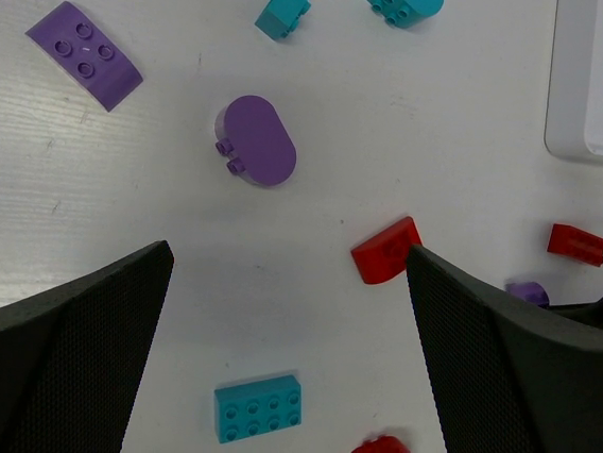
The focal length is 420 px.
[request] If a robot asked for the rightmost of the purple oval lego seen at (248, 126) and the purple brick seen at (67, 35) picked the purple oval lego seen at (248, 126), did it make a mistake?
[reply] No
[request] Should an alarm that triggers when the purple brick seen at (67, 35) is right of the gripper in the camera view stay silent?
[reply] Yes
